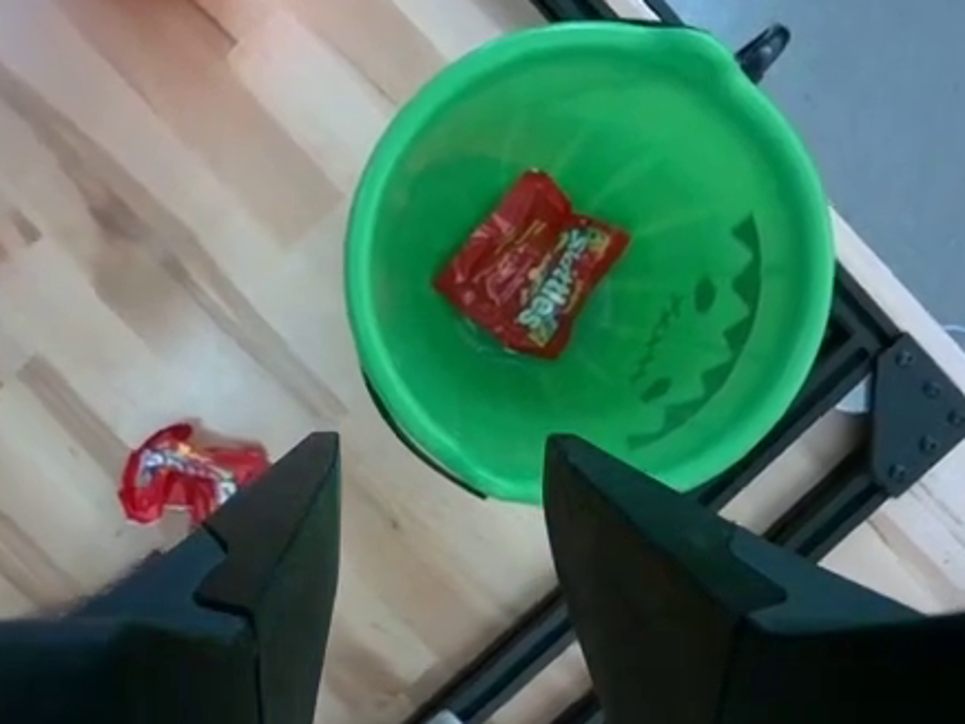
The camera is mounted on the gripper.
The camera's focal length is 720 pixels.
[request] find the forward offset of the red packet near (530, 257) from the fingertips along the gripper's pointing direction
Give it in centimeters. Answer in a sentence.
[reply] Projected onto the approach axis, the distance from the fingertips to the red packet near (530, 257) comes to 25.8cm.
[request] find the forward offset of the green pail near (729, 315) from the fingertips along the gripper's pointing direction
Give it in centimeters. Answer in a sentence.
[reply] Projected onto the approach axis, the distance from the fingertips to the green pail near (729, 315) comes to 17.9cm.
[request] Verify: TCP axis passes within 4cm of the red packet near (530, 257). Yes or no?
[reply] no
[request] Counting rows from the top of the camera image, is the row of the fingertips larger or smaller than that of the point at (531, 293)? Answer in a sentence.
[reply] The row number is larger for the fingertips.
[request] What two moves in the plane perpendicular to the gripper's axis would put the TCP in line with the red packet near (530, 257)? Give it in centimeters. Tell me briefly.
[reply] Move 5.8cm right and 2.8cm down.
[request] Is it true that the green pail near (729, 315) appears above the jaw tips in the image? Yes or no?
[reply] Yes.
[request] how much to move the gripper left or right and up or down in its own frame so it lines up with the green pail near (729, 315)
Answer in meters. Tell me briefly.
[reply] Shift 0.124m right and 0.032m down.
